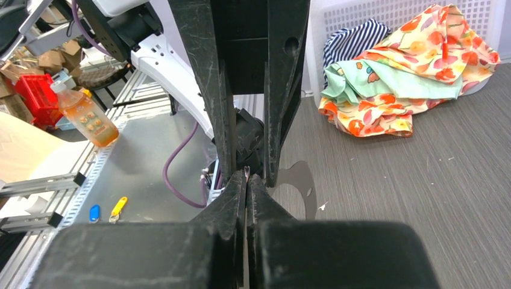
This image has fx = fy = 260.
1. Is the orange bottle too big across to fit between gripper fingers set to 20 cm?
no
2. the spot where the key at [115, 212] is: what camera-relative move (left/right, up/down, forward/back) gets the orange bottle at [79, 108] there?
right 14.1 cm, then down 24.5 cm, then back 8.7 cm
